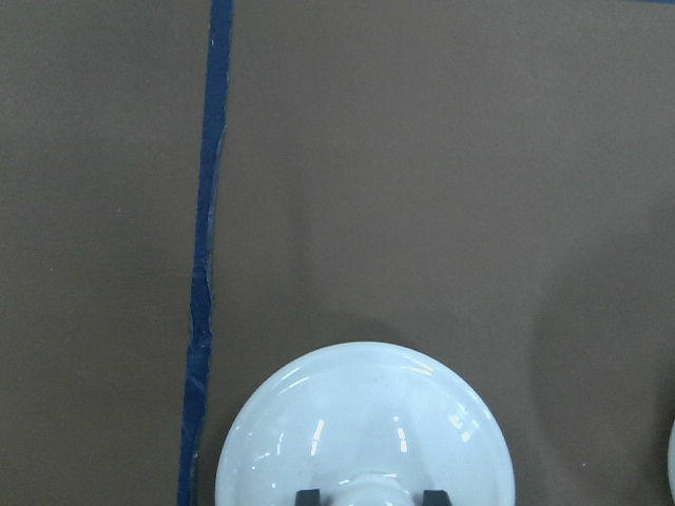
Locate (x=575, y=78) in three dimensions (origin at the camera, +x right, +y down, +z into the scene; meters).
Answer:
(0.102, -0.077, 0.211)

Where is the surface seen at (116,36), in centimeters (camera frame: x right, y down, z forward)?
(-9.3, -9.2, 20.6)

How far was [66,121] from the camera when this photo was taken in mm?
203

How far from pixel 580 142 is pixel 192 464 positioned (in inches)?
8.19

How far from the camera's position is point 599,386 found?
20.2 centimetres

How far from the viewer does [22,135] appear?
20.2 cm

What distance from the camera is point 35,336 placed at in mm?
196

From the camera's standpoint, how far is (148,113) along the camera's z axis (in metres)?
0.20

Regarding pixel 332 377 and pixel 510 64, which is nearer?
pixel 332 377

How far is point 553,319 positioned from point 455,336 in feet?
0.14

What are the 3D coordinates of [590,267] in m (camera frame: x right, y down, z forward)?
(0.106, 0.005, 0.206)

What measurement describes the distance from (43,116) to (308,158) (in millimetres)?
111

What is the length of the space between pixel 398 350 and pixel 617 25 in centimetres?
17.1

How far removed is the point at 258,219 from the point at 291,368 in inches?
2.42

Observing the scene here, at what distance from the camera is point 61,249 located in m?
0.20

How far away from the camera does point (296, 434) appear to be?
0.18 metres

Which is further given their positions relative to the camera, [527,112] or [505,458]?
[527,112]

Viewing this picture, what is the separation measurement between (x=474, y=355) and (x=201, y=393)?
0.364 feet

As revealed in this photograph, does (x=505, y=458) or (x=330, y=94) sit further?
(x=330, y=94)

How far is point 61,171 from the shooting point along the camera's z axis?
0.660 ft

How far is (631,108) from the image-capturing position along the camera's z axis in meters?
0.21
